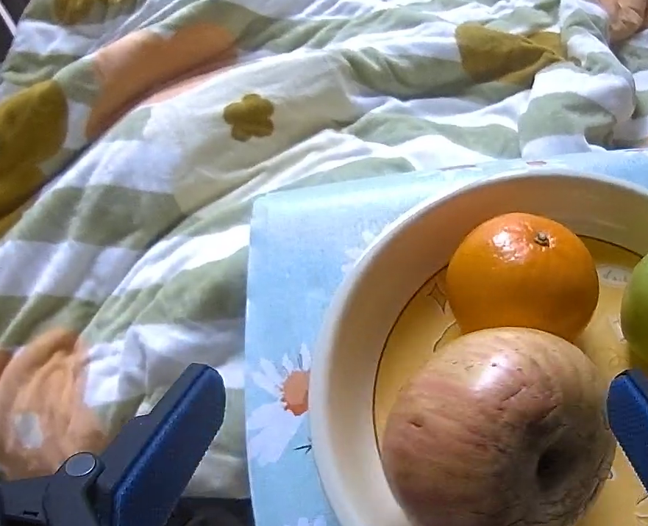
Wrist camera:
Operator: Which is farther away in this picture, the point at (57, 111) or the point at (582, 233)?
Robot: the point at (57, 111)
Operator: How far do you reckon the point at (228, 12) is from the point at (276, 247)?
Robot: about 560 millimetres
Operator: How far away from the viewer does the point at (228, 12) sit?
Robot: about 625 millimetres
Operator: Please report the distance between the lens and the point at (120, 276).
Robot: about 500 millimetres
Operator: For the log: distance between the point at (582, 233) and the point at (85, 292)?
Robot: about 515 millimetres
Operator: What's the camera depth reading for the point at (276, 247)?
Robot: about 236 millimetres
